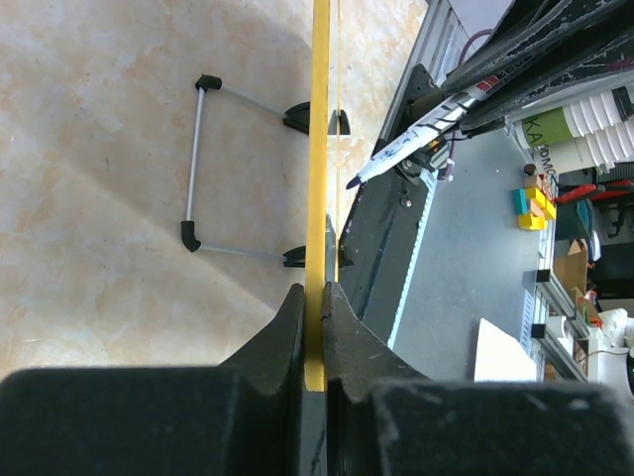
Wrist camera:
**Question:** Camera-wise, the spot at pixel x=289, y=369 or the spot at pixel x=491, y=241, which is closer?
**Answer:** The spot at pixel x=289, y=369

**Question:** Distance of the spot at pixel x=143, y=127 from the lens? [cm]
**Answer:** Roughly 33.2 cm

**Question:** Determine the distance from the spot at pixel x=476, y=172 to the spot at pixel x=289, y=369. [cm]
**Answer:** Roughly 74.0 cm

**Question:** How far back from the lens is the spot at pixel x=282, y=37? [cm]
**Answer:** Roughly 45.6 cm

